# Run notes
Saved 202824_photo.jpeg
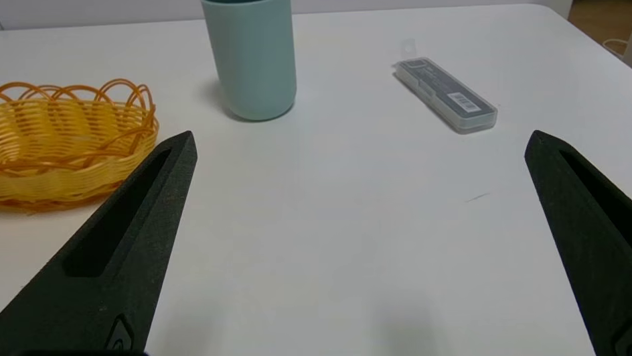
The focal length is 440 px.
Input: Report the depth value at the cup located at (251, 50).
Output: 341 mm
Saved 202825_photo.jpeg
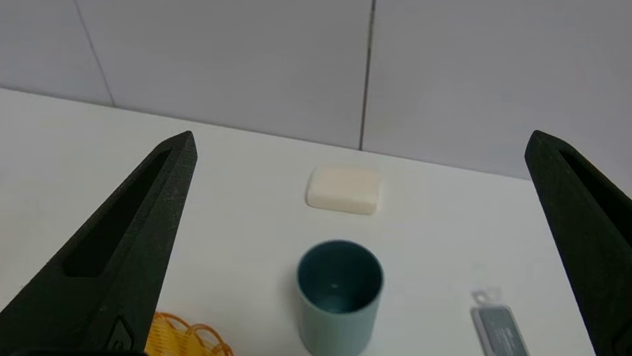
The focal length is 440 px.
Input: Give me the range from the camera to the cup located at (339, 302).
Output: 432 mm
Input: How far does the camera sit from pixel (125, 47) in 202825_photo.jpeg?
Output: 605 mm
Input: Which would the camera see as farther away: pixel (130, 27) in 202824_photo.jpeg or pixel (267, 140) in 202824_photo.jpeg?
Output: pixel (130, 27) in 202824_photo.jpeg
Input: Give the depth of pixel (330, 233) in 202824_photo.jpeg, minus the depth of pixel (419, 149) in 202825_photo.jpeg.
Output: -312 mm
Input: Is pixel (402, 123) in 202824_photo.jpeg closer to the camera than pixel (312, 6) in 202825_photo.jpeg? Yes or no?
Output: yes
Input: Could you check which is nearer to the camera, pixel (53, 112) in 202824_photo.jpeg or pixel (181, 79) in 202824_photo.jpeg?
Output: pixel (53, 112) in 202824_photo.jpeg
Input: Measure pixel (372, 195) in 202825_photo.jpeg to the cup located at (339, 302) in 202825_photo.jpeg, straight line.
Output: 151 mm
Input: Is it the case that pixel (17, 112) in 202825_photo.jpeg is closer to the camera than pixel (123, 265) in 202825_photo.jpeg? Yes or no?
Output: no
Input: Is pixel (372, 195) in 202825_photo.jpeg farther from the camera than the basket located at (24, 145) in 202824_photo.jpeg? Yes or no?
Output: yes
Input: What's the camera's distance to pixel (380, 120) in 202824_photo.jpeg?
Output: 380 mm
